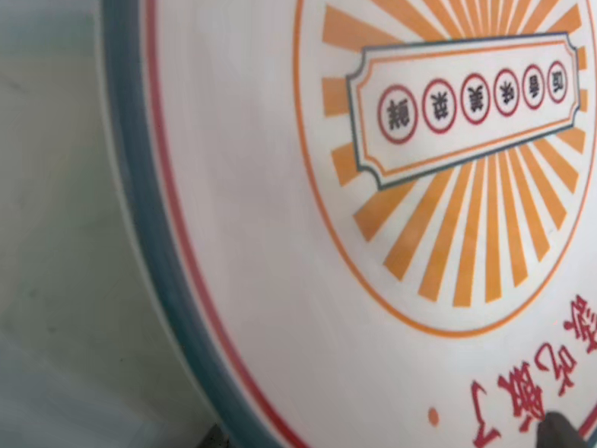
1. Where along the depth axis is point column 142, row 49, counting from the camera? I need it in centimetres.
The depth is 6.6 cm.
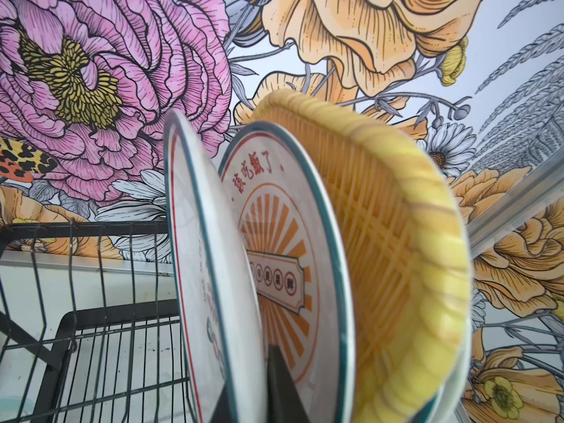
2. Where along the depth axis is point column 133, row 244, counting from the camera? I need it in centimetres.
The depth is 42.9 cm.
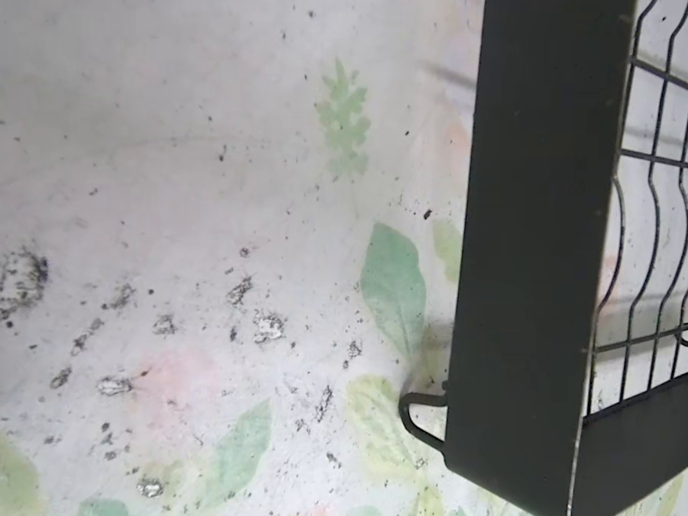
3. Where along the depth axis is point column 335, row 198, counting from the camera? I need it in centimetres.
The depth is 17.7 cm.
